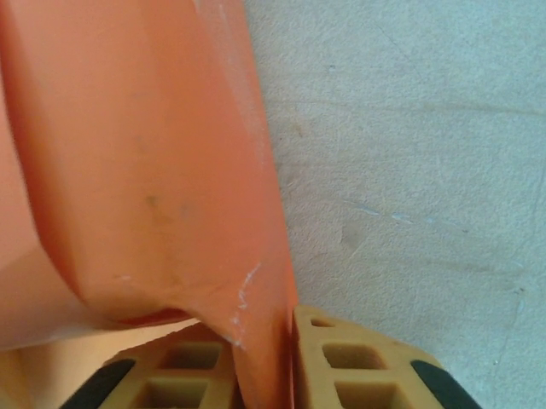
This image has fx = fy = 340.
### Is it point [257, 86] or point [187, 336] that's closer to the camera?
point [187, 336]

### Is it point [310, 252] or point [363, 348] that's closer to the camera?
point [363, 348]

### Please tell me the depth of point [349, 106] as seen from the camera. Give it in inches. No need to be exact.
4 inches

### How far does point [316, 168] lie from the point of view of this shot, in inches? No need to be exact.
4 inches

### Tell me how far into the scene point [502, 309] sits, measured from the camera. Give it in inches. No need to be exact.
4 inches

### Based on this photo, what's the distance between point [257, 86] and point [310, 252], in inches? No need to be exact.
2 inches

